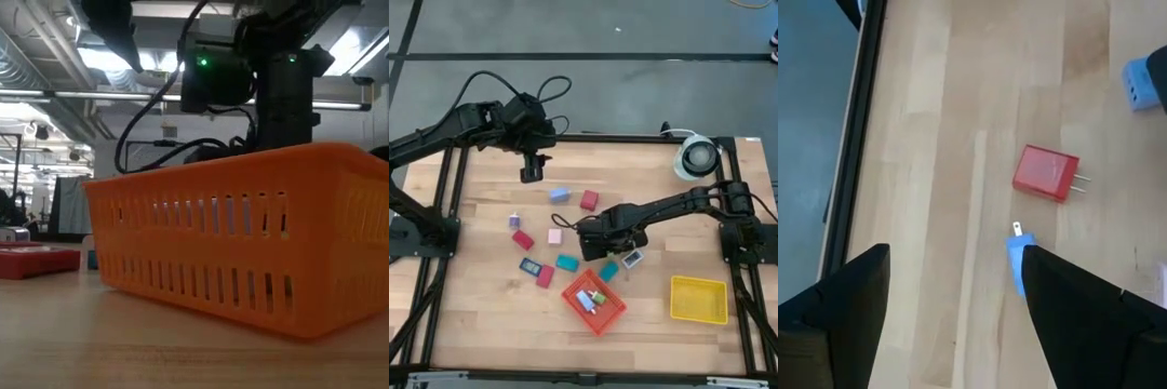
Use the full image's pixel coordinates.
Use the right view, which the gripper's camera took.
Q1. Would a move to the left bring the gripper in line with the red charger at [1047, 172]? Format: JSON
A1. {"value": false}

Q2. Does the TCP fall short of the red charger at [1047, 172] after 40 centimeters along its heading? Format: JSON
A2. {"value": false}

